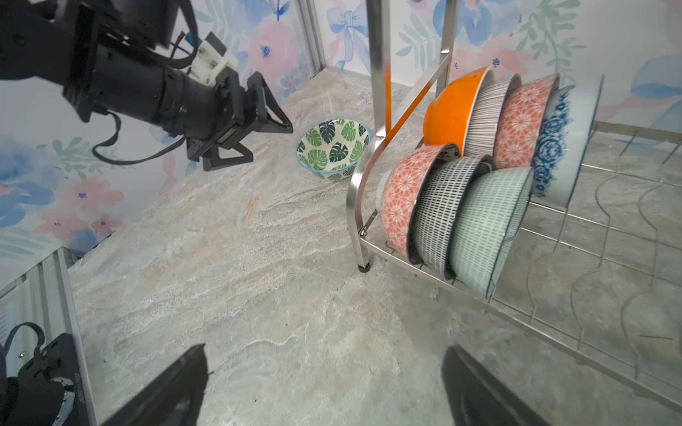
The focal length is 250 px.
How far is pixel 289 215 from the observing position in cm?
41.2

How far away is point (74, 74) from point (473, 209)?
0.320 m

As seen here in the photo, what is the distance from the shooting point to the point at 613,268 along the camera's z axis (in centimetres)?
29.1

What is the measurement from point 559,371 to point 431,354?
0.372ft

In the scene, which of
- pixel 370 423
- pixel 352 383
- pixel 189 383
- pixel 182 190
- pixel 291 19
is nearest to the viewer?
pixel 189 383

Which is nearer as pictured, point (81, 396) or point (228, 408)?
point (228, 408)

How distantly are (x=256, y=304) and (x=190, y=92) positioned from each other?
0.251 meters

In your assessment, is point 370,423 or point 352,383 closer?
point 370,423

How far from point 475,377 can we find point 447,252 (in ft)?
0.467

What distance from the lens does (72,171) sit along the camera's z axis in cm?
43.2

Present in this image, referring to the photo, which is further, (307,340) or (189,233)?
(189,233)

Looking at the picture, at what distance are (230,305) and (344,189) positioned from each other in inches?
9.44

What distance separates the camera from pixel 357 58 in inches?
25.06

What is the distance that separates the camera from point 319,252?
363mm

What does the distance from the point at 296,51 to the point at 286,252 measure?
553mm

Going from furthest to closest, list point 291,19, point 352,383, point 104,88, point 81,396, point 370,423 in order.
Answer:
point 291,19 > point 81,396 > point 352,383 > point 370,423 > point 104,88

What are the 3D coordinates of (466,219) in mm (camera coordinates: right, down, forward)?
(97, 5, 202)

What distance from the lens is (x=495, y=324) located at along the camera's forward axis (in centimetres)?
27.8

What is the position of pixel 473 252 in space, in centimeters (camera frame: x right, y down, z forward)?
(10.2, 2.9, 20.1)

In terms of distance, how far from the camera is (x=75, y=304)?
384mm

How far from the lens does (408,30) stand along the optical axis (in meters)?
0.513

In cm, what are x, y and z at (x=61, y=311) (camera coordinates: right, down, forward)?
(-46.4, 15.3, 38.1)

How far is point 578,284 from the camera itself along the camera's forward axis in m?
0.288
